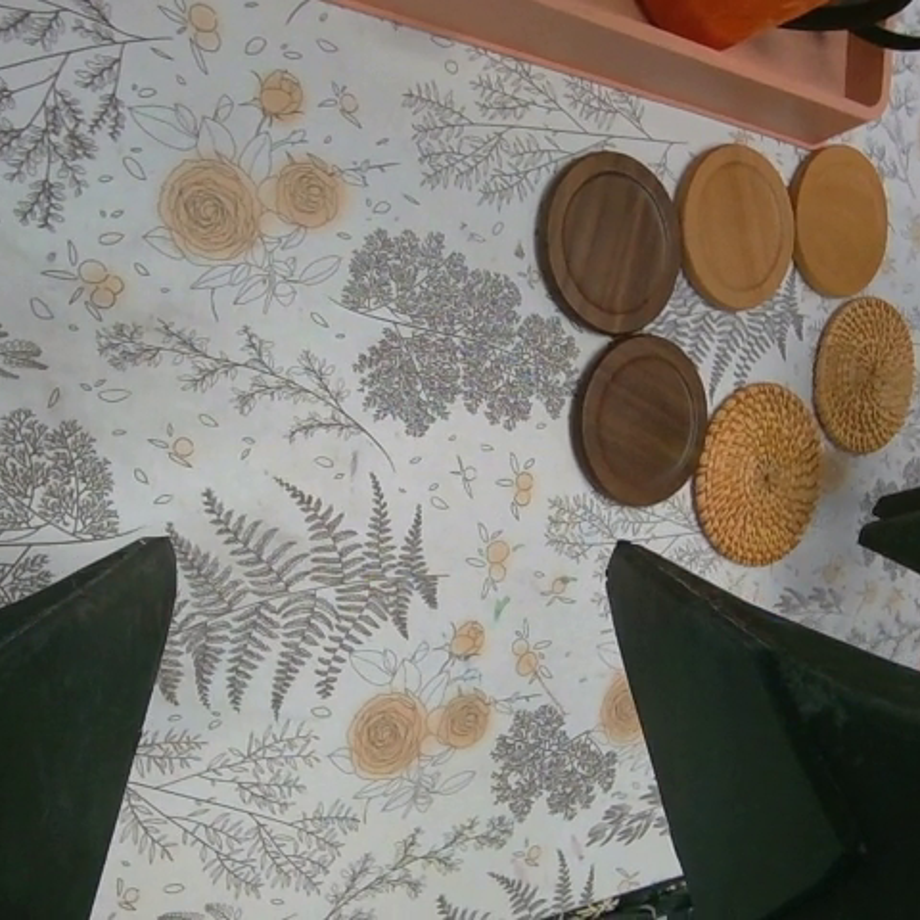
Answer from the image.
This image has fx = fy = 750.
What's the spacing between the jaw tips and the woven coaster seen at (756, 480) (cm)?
approximately 35.5 centimeters

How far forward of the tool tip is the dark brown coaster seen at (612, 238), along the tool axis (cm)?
approximately 24.5 centimeters

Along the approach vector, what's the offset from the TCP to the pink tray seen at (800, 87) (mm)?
approximately 316 millimeters

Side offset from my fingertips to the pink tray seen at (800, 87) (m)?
0.207 meters to the right

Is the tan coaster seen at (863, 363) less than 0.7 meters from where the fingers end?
yes

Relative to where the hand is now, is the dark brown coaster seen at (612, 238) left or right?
right

